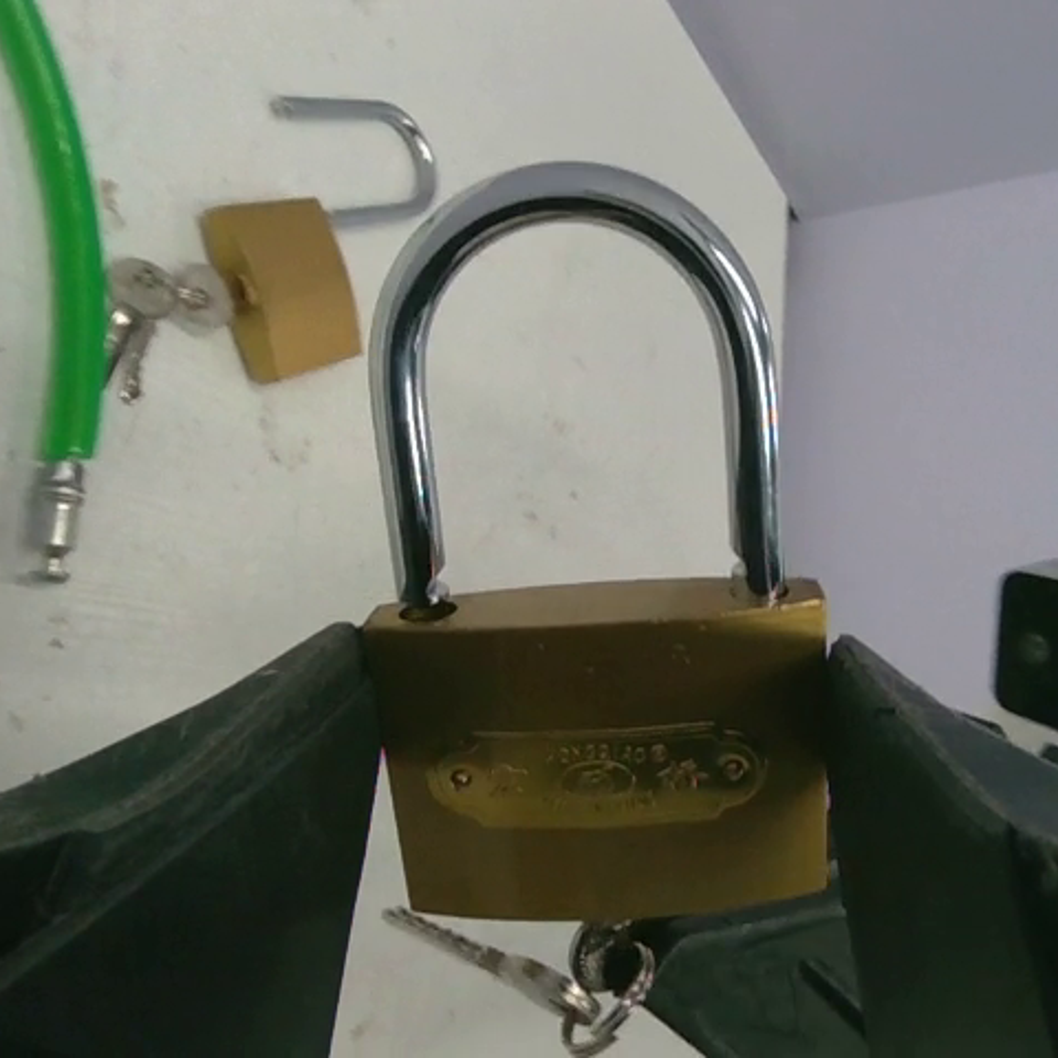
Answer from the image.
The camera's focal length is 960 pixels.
Question: Cropping in from just one edge, from which edge, bottom or top, would the steel shackle survive longer than the brass padlock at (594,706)?
Answer: bottom

Question: In pixel coordinates with the origin at the top-left and y increasing downward, which has the smaller y value: the brass padlock or the steel shackle?
Answer: the steel shackle

